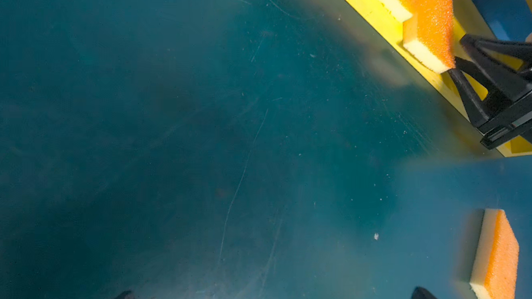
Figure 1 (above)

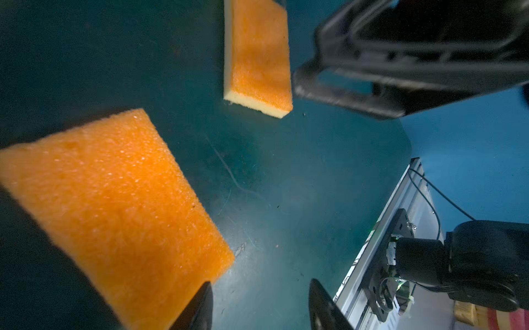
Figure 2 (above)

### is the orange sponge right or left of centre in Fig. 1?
Right

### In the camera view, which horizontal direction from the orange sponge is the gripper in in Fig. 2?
Right

